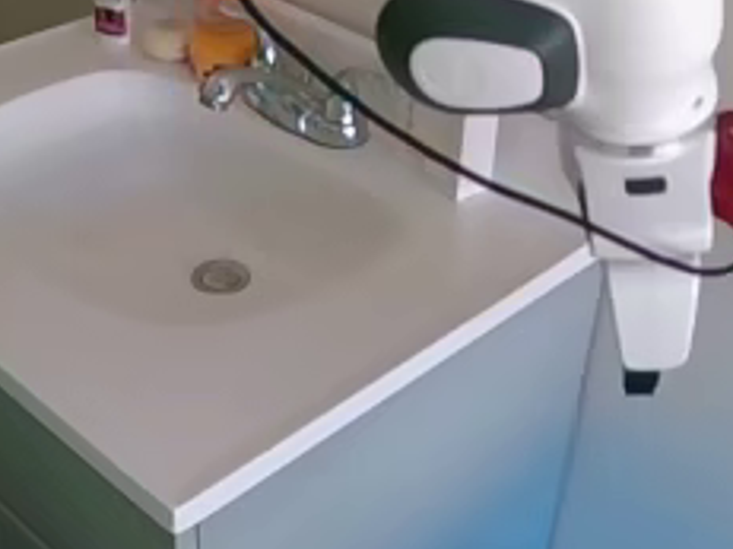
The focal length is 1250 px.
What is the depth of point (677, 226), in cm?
62.9
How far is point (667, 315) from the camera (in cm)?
65.5
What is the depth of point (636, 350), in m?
0.672
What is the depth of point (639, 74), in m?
0.615
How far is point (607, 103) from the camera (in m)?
0.637
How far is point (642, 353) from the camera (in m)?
0.673
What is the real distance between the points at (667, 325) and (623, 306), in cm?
2.7
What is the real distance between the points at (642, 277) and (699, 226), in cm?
4.0
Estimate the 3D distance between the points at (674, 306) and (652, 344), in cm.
2.8
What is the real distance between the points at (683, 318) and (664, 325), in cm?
1.0
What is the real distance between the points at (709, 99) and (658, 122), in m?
0.032
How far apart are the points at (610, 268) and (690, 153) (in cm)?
7.2
